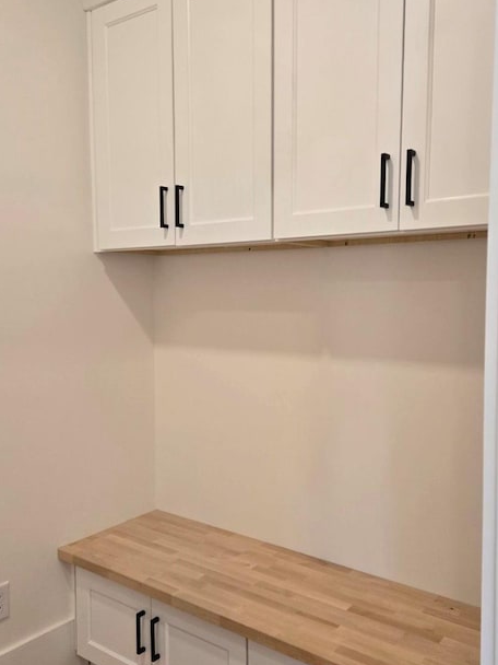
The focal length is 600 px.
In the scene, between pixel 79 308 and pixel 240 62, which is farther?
pixel 79 308

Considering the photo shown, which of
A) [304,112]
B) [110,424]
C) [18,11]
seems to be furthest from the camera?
[110,424]

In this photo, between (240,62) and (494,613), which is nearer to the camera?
(494,613)

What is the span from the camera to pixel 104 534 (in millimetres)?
2292

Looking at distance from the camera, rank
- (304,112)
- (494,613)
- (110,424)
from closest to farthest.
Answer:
1. (494,613)
2. (304,112)
3. (110,424)

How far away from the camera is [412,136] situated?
1494 millimetres

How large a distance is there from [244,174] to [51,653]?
1793 millimetres

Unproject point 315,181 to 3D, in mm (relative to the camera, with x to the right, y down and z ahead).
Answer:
(183, -418, 1672)

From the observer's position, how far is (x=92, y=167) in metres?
2.24

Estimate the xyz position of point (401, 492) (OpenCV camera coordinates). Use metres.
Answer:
(0.48, 0.50, 1.87)

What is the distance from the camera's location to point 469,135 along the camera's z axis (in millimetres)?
1421

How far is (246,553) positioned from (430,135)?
1.46 m

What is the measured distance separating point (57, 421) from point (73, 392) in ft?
0.39

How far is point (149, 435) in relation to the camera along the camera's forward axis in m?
2.50

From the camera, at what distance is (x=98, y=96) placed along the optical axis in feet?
7.20

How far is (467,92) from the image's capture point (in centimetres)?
142

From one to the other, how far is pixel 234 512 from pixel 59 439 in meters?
0.70

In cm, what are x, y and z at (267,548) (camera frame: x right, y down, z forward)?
(6, 77, 214)

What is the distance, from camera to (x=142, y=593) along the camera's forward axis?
193cm

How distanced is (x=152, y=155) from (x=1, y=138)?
1.57 ft

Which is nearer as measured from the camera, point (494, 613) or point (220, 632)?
point (494, 613)

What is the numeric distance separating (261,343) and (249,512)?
2.07 ft

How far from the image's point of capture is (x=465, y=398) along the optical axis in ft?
5.68
